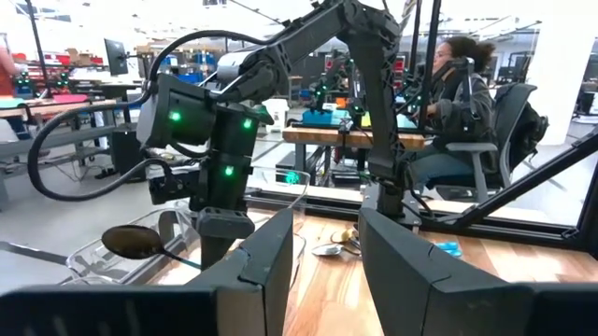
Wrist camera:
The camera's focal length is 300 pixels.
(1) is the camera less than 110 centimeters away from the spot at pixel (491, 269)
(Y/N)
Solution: Y
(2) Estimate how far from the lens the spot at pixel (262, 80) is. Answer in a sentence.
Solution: The depth of the spot at pixel (262, 80) is 35.3 centimeters.
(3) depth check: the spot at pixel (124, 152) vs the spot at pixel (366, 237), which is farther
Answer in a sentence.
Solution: In terms of distance to the camera, between the spot at pixel (124, 152) and the spot at pixel (366, 237) the larger belongs to the spot at pixel (124, 152).
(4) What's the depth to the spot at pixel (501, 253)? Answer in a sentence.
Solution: The camera is separated from the spot at pixel (501, 253) by 55.7 centimeters.
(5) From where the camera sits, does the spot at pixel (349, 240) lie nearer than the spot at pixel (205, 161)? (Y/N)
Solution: N
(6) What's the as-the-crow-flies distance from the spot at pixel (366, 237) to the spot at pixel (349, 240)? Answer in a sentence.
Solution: distance from the spot at pixel (366, 237) to the spot at pixel (349, 240) is roughly 50.4 centimeters
